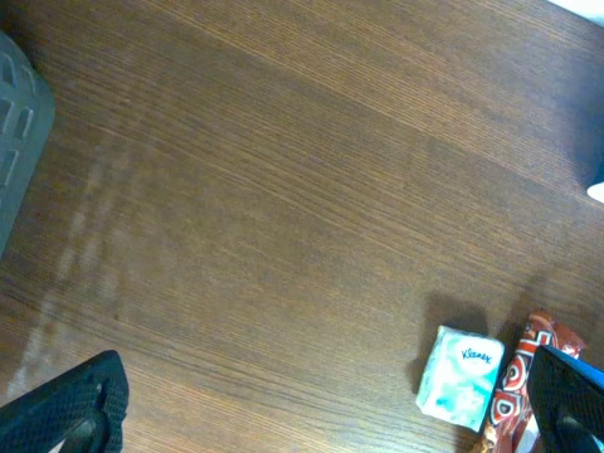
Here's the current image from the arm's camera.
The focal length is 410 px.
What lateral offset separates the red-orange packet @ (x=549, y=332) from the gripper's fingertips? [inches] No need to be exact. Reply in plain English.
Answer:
I need to move sideways to line up with the red-orange packet @ (x=549, y=332), and the move is 7 inches right.
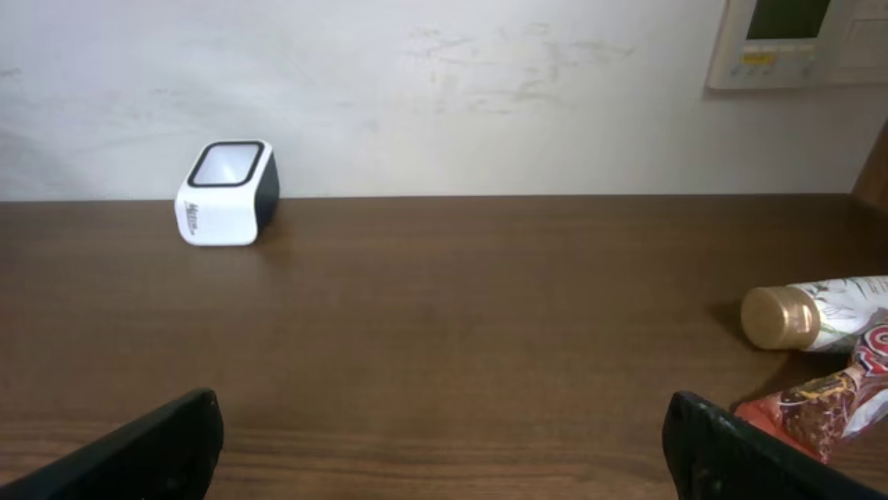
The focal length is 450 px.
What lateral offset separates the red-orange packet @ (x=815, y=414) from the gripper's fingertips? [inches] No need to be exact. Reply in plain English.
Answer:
I need to move sideways to line up with the red-orange packet @ (x=815, y=414), and the move is 9 inches right.
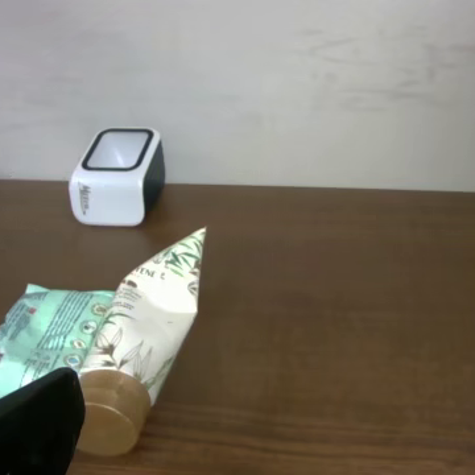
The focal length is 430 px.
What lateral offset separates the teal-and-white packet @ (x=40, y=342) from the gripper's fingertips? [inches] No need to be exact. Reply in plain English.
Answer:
I need to move sideways to line up with the teal-and-white packet @ (x=40, y=342), and the move is 7 inches left.
